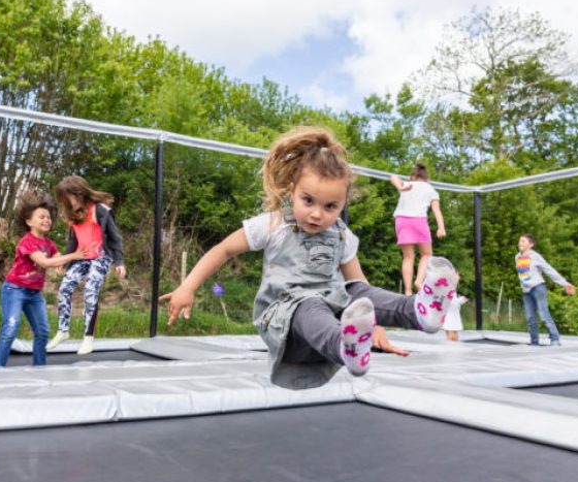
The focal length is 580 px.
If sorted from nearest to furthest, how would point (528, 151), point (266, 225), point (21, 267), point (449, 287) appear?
point (449, 287), point (266, 225), point (21, 267), point (528, 151)

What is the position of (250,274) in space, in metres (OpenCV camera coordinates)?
(-0.24, 0.21, 3.68)

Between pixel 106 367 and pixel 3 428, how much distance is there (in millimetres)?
761

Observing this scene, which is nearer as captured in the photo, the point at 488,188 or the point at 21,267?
the point at 21,267

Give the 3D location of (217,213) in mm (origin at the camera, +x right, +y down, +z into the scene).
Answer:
(-469, -182, 3802)

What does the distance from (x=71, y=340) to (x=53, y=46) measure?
233 inches

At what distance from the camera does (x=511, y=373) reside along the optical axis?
232 centimetres

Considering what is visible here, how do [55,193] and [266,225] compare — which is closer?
[266,225]

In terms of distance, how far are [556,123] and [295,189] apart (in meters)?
13.8

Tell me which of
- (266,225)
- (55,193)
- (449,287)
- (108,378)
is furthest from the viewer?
(55,193)

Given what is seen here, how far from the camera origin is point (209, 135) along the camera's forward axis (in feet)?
28.1

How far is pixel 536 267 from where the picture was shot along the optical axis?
13.2 feet

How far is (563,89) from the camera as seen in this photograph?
1327 centimetres

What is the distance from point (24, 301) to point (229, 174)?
72.7 inches

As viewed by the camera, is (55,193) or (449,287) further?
(55,193)

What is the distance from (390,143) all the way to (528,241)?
587 centimetres

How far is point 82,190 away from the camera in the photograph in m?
2.67

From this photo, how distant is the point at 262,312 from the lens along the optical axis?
1395mm

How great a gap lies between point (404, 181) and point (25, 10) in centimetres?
609

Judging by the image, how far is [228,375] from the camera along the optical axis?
1.97 meters

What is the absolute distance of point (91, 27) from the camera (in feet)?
26.8

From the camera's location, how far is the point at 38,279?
7.89 feet

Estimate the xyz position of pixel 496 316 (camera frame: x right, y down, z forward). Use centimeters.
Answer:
(197, 71, 554)
